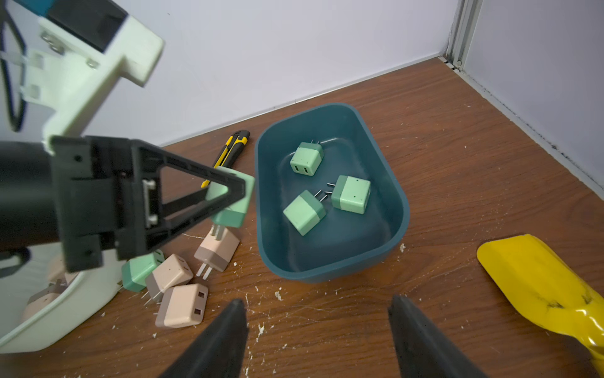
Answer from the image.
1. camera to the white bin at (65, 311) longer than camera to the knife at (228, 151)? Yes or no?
no
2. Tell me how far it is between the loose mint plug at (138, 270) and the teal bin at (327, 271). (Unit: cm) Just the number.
29.3
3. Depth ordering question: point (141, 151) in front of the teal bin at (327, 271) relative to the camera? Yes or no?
yes
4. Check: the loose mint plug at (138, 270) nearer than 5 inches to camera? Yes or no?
no
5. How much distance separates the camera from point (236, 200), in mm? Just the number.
193
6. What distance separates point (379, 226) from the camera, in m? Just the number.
0.281
